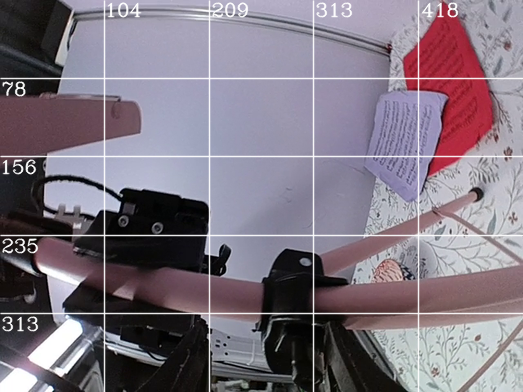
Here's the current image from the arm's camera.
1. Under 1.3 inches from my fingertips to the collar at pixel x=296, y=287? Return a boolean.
true
